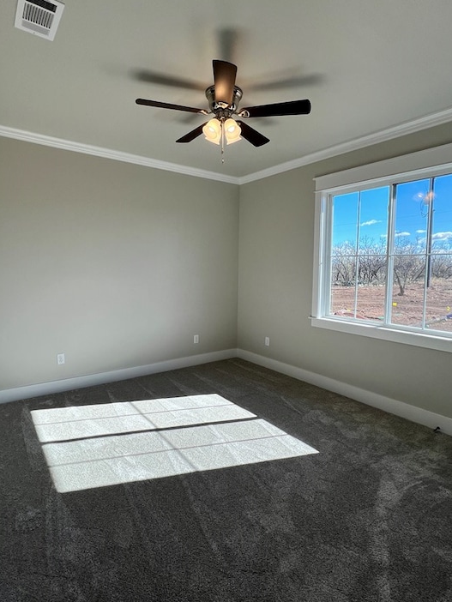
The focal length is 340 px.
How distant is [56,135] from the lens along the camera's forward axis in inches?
132

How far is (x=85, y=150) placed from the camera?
12.0ft

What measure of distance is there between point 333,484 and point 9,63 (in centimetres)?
344

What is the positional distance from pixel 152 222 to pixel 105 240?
64 centimetres

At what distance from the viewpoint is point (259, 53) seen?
2.01 m

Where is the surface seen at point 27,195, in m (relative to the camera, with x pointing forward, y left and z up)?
(3.40, 2.01, 1.07)

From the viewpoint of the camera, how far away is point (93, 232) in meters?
3.84

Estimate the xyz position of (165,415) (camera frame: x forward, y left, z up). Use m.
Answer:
(3.25, 0.58, -1.07)

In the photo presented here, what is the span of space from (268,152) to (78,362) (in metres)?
3.18

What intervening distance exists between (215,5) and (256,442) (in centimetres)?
287

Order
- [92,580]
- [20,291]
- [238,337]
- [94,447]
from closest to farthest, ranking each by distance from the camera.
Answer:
[92,580] < [94,447] < [20,291] < [238,337]

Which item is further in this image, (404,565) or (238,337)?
(238,337)

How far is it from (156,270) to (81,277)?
93 centimetres

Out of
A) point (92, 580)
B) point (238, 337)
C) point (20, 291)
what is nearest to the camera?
point (92, 580)

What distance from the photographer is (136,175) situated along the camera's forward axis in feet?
13.4

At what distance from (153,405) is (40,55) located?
2960 millimetres

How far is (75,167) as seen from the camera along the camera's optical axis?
144 inches

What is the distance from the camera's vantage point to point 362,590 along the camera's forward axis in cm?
156

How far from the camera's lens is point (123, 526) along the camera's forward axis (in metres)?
1.90

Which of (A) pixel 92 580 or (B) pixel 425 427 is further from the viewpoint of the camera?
(B) pixel 425 427

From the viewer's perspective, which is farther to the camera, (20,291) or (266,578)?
(20,291)

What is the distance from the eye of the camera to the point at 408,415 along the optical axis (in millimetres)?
3233

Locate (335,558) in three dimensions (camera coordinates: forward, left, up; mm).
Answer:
(1722, -537, -1260)
